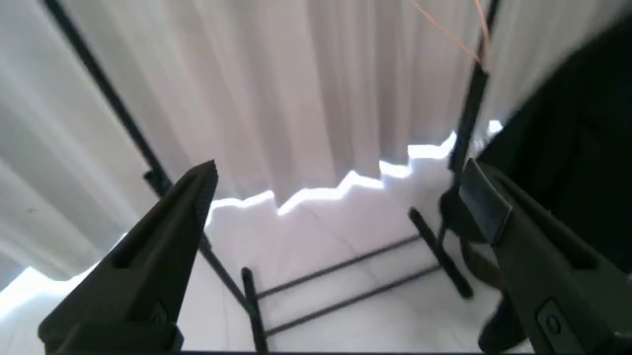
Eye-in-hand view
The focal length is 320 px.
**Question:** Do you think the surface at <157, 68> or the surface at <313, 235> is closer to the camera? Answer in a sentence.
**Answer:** Out of the surface at <157, 68> and the surface at <313, 235>, closest to the camera is the surface at <157, 68>.

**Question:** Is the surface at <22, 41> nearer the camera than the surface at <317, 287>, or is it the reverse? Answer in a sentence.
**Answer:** In this photo, of the surface at <22, 41> and the surface at <317, 287>, the one closer to the camera is the surface at <22, 41>.

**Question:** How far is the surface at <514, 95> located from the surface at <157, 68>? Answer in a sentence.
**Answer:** As the crow flies, the surface at <514, 95> to the surface at <157, 68> is 1586 mm.

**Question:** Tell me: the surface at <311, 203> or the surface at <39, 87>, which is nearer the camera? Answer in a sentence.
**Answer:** In this photo, of the surface at <311, 203> and the surface at <39, 87>, the one closer to the camera is the surface at <39, 87>.

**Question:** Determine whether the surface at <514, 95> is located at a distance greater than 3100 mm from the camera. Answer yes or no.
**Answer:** No.

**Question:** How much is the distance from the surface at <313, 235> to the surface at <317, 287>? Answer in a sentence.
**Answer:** As the crow flies, the surface at <313, 235> to the surface at <317, 287> is 227 mm.

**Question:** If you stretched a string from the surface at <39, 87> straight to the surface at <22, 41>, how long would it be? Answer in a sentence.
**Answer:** As the crow flies, the surface at <39, 87> to the surface at <22, 41> is 124 mm.

